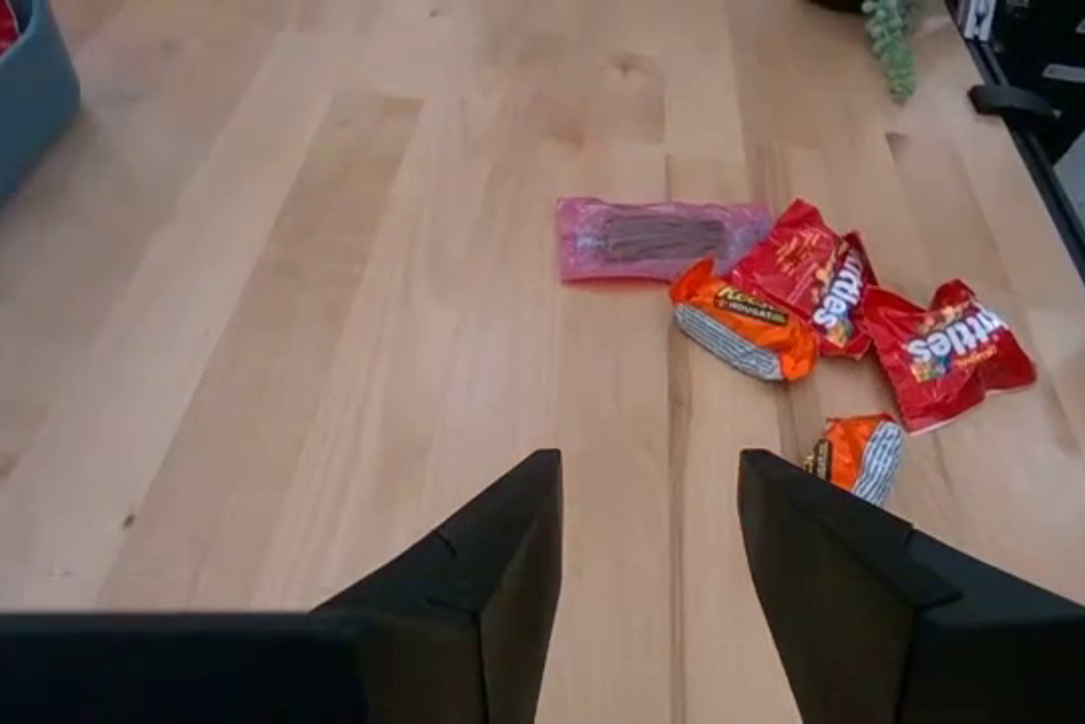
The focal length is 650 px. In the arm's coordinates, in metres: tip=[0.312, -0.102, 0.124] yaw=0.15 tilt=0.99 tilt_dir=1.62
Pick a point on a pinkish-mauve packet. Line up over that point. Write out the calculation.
Pinkish-mauve packet: at (623, 240)
Going straight down, the gripper lands at: (575, 662)
Error right in the image ~ 0.019 m
Error up in the image ~ 0.194 m
Image right, in the arm's axes = (cos(yaw), sin(yaw)) = (cos(0.15), sin(0.15)) = (0.989, 0.149)
Image up, in the arm's axes = (-sin(yaw), cos(yaw)) = (-0.149, 0.989)
Move = error right * image right + error up * image up = 0.019 * (0.989, 0.149) + 0.194 * (-0.149, 0.989) = (-0.010, 0.195) m
Target = tip + move = (0.312, -0.102) + (-0.010, 0.195) = (0.302, 0.093) m
Length of the move = sqrt((-0.010)**2 + 0.195**2) = 0.195 m
Lined up before moving (within 0.02 m)? 0.195 >= 0.02, so no
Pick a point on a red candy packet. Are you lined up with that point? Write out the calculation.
Red candy packet: at (953, 358)
Going straight down, the gripper lands at: (575, 662)
Error right in the image ~ 0.164 m
Error up in the image ~ 0.125 m
Image right, in the arm's axes = (cos(yaw), sin(yaw)) = (cos(0.15), sin(0.15)) = (0.989, 0.149)
Image up, in the arm's axes = (-sin(yaw), cos(yaw)) = (-0.149, 0.989)
Move = error right * image right + error up * image up = 0.164 * (0.989, 0.149) + 0.125 * (-0.149, 0.989) = (0.144, 0.148) m
Target = tip + move = (0.312, -0.102) + (0.144, 0.148) = (0.456, 0.046) m
Length of the move = sqrt(0.144**2 + 0.148**2) = 0.206 m
Lined up (within 0.02 m)? 0.206 >= 0.02, so no
